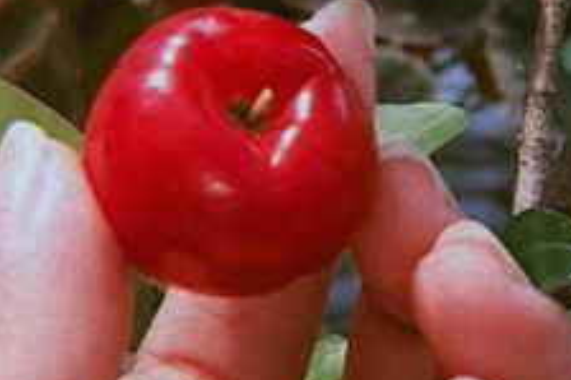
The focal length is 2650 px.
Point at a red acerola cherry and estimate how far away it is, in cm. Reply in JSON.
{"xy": [230, 154], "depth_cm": 24.2}
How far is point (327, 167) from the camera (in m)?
0.250
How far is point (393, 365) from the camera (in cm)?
29.6
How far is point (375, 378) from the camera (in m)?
0.298
